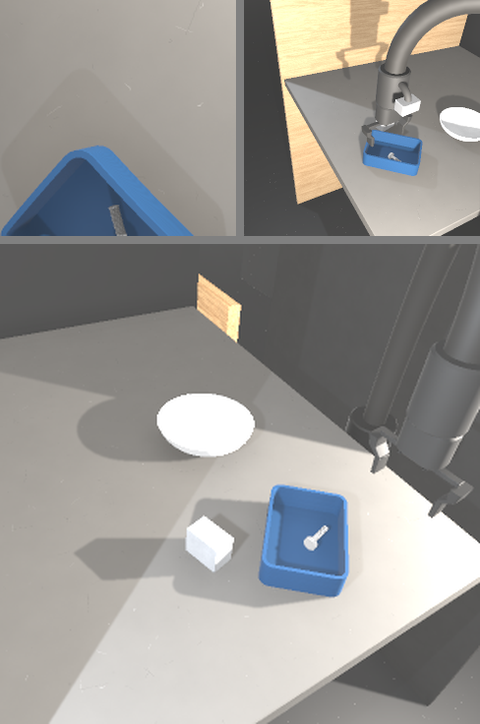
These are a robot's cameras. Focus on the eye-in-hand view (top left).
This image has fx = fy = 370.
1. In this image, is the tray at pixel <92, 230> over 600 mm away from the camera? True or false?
false
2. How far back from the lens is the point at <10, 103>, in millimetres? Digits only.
318
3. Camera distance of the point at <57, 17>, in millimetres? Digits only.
303
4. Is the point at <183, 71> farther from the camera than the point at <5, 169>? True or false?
false
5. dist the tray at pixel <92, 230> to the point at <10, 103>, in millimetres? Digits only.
126
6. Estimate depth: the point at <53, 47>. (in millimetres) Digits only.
304
